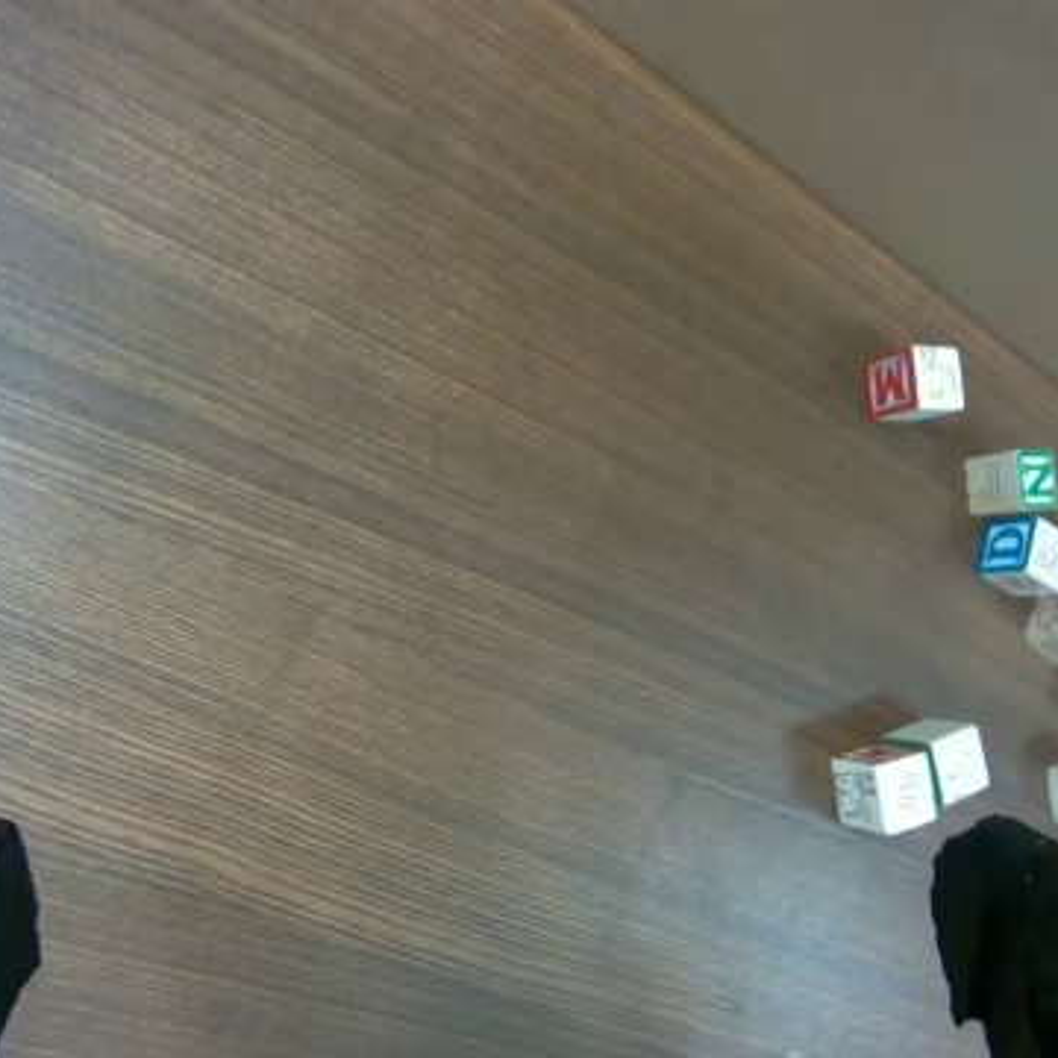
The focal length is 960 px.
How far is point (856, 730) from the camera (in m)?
0.440
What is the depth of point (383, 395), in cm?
36.0
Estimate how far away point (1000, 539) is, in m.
0.474
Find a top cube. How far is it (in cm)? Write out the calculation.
Pixel: (915, 377)
Edges: (915, 345), (915, 418)
Apparent size = 418 - 345 = 73 px
Physical size ~ 3.4 cm
Depth = focal length * physical size / apparent size = 960 * 3.4 / 73 = 44.7 cm
